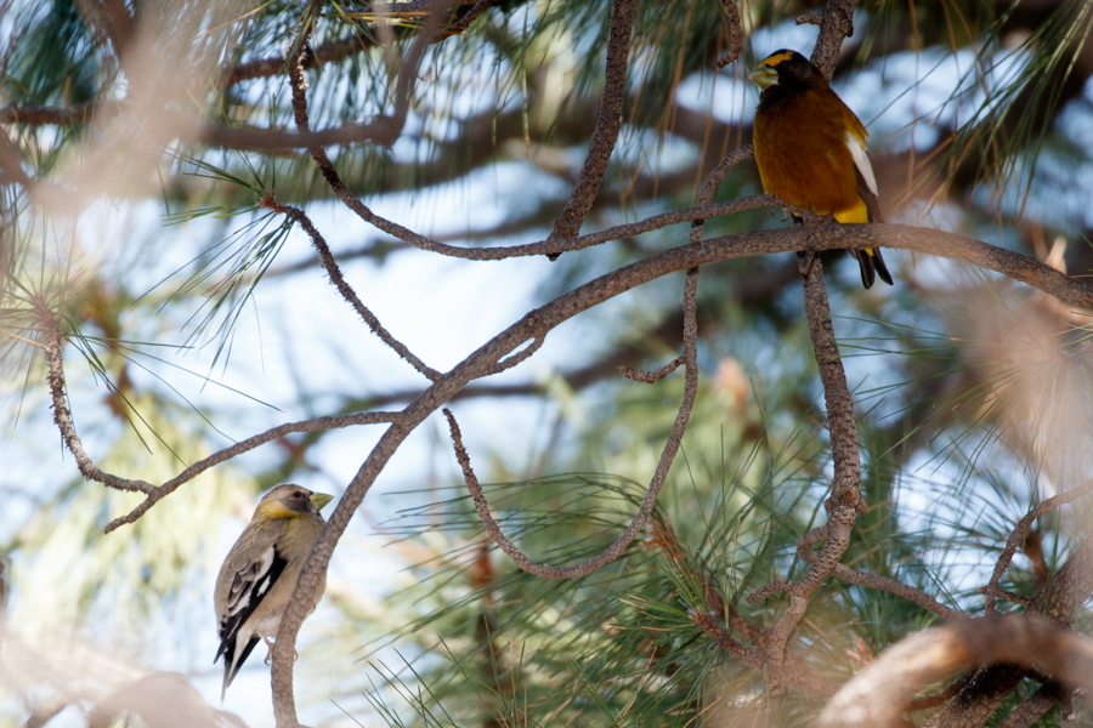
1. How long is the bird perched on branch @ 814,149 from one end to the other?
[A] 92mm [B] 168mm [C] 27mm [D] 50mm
B
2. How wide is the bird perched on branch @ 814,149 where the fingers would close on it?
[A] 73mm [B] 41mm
A
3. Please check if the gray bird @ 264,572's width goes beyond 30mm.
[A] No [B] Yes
B
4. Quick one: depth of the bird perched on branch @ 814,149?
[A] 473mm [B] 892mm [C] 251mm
B
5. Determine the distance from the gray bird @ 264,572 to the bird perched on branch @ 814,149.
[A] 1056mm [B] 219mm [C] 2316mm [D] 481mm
D
